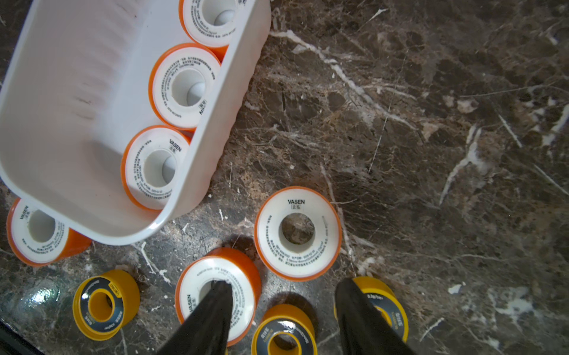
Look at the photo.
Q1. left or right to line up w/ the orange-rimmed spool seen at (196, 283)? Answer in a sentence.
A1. The orange-rimmed spool seen at (196, 283) lies to the gripper's left.

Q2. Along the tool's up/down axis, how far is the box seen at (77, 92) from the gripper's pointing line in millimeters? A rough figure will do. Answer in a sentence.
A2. In the end effector's frame, the box seen at (77, 92)'s up/down displacement from the approach line is 70 mm up.

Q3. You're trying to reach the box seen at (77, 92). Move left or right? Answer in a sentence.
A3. To bring the tool in line with the box seen at (77, 92), nudge it left.

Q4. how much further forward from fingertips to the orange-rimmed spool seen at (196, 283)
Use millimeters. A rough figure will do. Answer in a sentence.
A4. The along-axis distance from the fingertips to the orange-rimmed spool seen at (196, 283) works out to 53 mm.

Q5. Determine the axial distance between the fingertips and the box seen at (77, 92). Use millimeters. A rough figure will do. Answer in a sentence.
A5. Counting only the direction the gripper points, the box seen at (77, 92) is ahead of the jaw tips by 135 mm.

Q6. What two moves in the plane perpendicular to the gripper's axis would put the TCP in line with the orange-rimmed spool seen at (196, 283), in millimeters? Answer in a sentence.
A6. Aligning the claw with the orange-rimmed spool seen at (196, 283) in the tool frame takes 76 mm left and 67 mm down.

